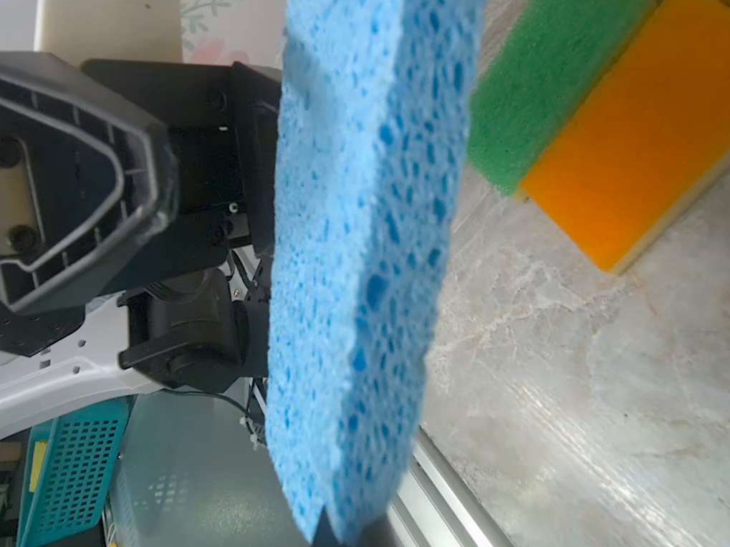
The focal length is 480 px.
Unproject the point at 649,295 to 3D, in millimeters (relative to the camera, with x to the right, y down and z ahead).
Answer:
(140, 10, 241)

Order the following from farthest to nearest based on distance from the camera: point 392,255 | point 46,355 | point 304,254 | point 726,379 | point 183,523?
point 183,523, point 46,355, point 726,379, point 304,254, point 392,255

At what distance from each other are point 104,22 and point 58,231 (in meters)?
0.069

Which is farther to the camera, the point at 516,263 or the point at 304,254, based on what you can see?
the point at 516,263

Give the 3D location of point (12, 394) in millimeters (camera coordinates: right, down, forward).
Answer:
(-256, 82, 348)

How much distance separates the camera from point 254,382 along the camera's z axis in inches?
19.54

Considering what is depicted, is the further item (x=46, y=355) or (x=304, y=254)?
(x=46, y=355)

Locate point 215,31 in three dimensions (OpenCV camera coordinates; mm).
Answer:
(-181, -275, 569)

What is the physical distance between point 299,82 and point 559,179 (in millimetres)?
193

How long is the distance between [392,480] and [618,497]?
208 millimetres

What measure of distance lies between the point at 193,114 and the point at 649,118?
208mm

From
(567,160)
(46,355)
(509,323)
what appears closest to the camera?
(567,160)

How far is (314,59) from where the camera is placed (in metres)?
0.101

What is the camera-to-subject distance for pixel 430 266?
0.265ft

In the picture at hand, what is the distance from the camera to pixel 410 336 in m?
0.082

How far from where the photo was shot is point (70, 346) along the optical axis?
0.349 metres

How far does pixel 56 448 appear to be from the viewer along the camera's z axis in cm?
68.6

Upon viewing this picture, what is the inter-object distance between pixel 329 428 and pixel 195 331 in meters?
0.281

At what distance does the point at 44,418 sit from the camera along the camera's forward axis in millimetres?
377

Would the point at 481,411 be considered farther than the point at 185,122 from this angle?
Yes

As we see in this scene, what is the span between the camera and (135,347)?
0.338 metres

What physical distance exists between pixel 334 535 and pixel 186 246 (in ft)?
0.368

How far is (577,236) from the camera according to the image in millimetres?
251
